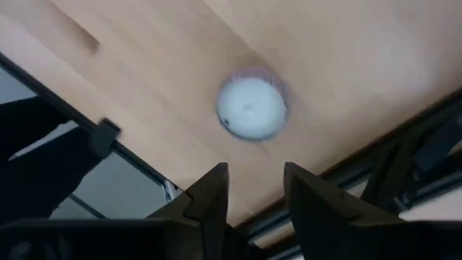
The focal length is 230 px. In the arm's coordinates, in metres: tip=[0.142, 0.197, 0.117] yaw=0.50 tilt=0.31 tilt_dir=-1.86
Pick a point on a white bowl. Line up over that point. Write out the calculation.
White bowl: pixel (252, 107)
Spot straight below the gripper: (271, 93)
Error right in the image ≈ -0.014 m
Error up in the image ≈ -0.012 m
Image right, in the arm's axes = (cos(yaw), sin(yaw)) = (cos(0.50), sin(0.50)) = (0.878, 0.479)
Image up, in the arm's axes = (-sin(yaw), cos(yaw)) = (-0.479, 0.878)
Move = error right × image right + error up × image up = -0.014 × (0.878, 0.479) + (-0.012) × (-0.479, 0.878) = (-0.007, -0.017) m
Target = tip + move = (0.142, 0.197) + (-0.007, -0.017) = (0.135, 0.180) m
Length of the move = √((-0.007)² + (-0.017)²) = 0.018 m
Lined up before the move (within 0.02 m)? 0.018 < 0.02, so yes
